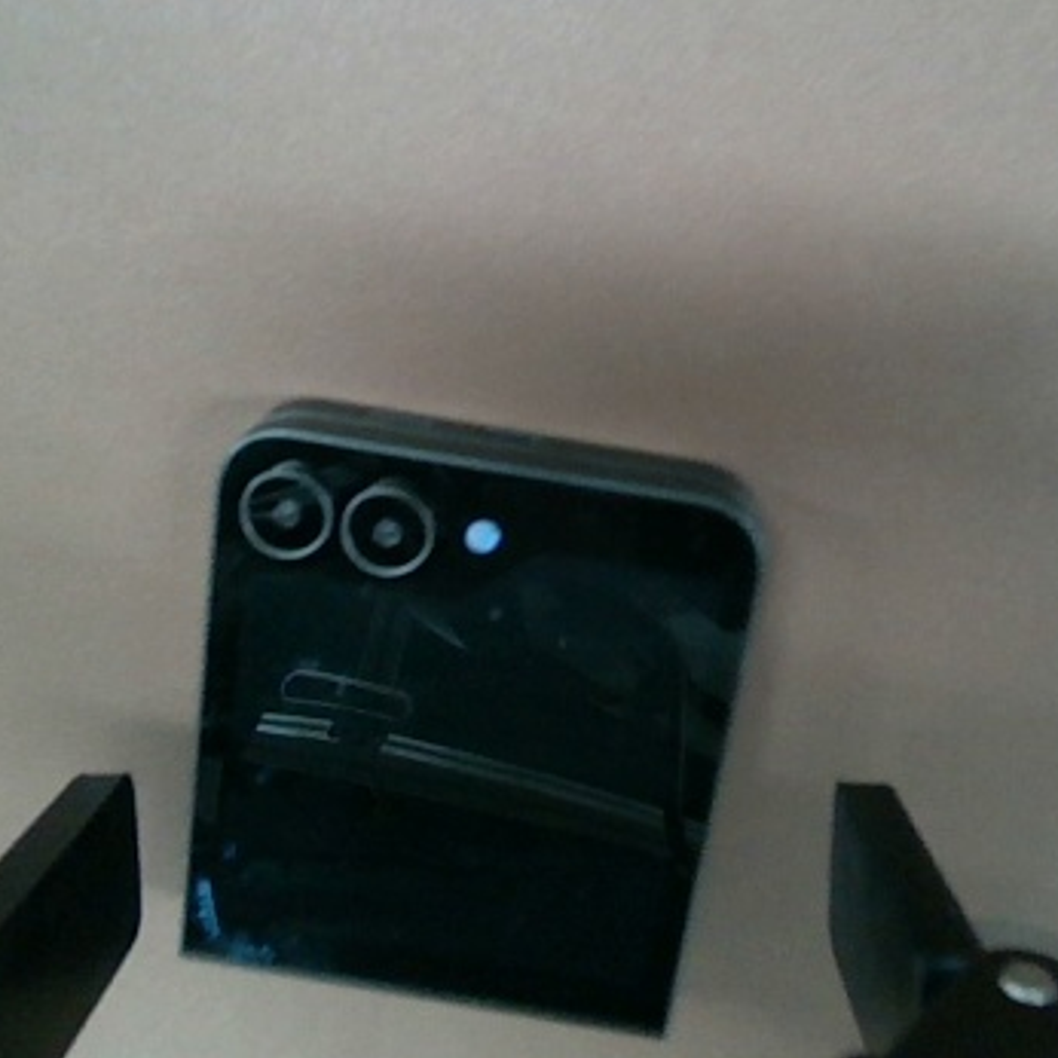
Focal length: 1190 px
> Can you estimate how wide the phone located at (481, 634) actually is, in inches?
2.8
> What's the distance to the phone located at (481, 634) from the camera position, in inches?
6.2
